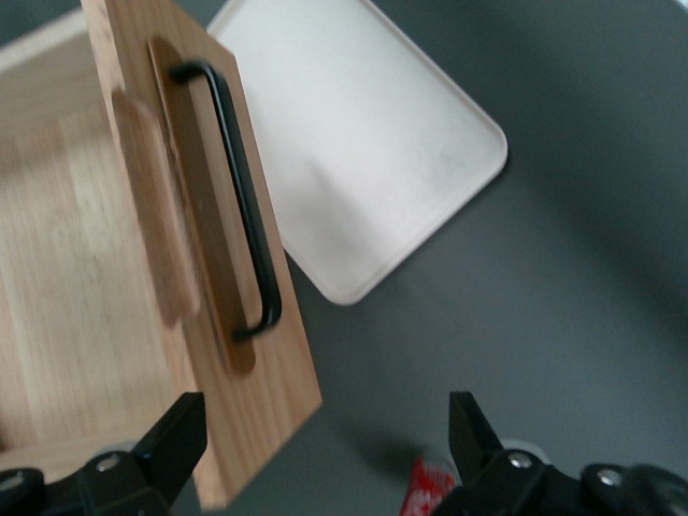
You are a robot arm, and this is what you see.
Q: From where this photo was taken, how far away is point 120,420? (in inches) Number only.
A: 12.0
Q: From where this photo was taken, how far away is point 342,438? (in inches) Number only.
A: 20.1
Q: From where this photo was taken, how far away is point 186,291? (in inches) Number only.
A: 7.3
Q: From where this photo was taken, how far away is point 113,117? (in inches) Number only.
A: 7.0
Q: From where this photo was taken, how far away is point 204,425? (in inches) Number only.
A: 5.5
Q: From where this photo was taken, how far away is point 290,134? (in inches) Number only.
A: 19.9
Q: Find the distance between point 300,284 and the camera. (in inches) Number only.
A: 20.2
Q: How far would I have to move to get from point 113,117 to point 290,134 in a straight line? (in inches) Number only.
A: 13.4
